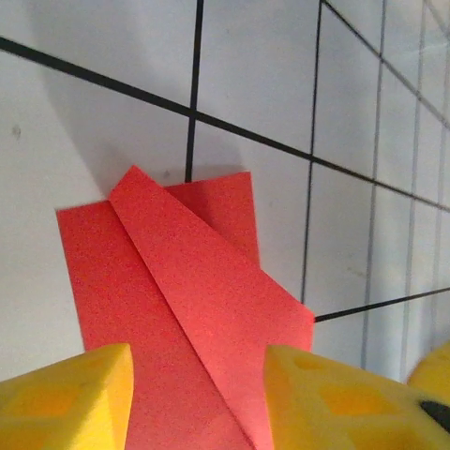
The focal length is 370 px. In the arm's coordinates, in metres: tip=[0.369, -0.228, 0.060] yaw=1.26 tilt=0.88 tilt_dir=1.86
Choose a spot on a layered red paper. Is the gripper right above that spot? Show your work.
Layered red paper: pixel (169, 281)
Spot straight below the gripper: (95, 324)
Error right in the image: about 0.030 m
Error up in the image: about 0.012 m
Image right, in the arm's axes = (cos(yaw), sin(yaw)) = (cos(1.26), sin(1.26)) = (0.306, 0.952)
Image up, in the arm's axes = (-sin(yaw), cos(yaw)) = (-0.952, 0.306)
Move = error right * image right + error up * image up = 0.030 * (0.306, 0.952) + 0.012 * (-0.952, 0.306) = (-0.002, 0.032) m
Target = tip + move = (0.369, -0.228) + (-0.002, 0.032) = (0.367, -0.196) m
Length of the move = sqrt((-0.002)^2 + 0.032^2) = 0.032 m
Lined up (within 0.02 m)? 0.032 >= 0.02, so no
